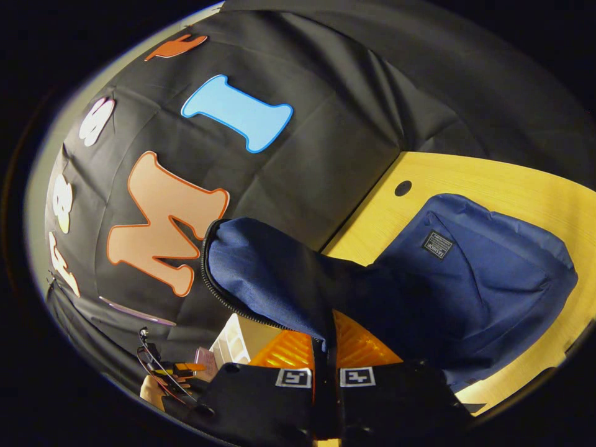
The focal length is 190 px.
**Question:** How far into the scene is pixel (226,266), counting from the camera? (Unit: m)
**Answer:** 0.107 m.

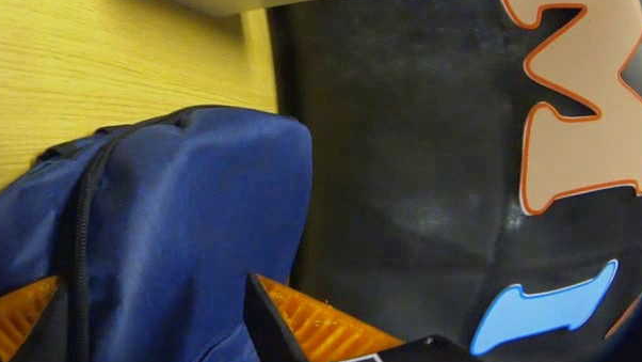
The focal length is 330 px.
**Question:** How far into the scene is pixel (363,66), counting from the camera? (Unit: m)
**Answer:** 0.367 m.

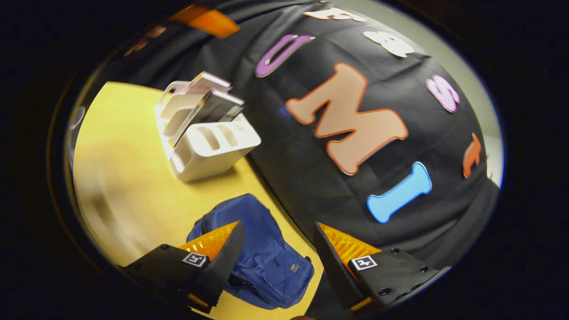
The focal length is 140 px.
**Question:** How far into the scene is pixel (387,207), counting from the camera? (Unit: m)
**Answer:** 0.359 m.

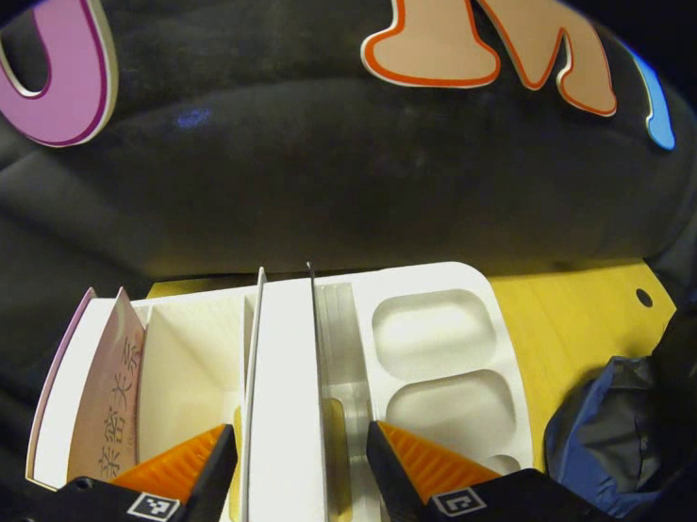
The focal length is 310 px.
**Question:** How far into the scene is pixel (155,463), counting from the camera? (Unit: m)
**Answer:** 0.075 m.

